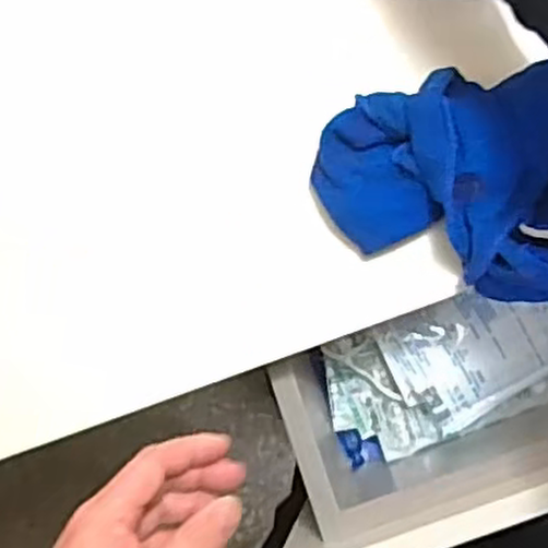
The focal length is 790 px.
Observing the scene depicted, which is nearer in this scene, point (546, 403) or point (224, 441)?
point (224, 441)

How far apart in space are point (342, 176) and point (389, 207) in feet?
0.114

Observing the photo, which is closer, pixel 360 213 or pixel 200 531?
pixel 200 531

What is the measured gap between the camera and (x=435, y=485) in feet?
1.824

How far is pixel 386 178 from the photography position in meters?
0.478

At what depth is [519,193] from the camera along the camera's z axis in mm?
437

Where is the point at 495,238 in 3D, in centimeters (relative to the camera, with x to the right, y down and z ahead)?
(12.6, -2.0, 44.2)

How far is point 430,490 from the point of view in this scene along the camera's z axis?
0.552 metres

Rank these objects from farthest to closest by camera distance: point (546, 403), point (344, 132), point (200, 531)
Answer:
point (546, 403)
point (344, 132)
point (200, 531)

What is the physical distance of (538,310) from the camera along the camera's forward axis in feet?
1.967

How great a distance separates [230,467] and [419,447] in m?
0.191

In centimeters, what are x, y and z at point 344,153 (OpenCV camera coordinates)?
(4.3, -7.4, 48.1)

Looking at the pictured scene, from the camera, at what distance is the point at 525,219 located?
437 mm

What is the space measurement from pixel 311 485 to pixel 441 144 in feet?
0.838

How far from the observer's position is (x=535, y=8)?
1.065 feet

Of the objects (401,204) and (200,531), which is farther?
(401,204)

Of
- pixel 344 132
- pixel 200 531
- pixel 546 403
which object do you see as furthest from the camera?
pixel 546 403

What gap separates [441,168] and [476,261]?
5.7 cm

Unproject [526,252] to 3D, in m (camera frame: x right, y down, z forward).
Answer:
(0.139, -0.011, 0.427)

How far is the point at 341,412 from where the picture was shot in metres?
0.637

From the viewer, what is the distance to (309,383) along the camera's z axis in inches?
25.11

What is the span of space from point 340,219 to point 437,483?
0.200 m
